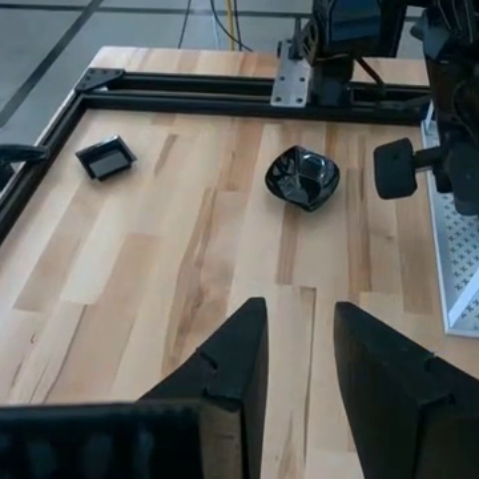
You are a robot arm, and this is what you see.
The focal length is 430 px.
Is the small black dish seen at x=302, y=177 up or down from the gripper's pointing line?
Down
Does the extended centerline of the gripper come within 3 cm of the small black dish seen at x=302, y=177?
No
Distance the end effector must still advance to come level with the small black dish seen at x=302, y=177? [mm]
~413 mm
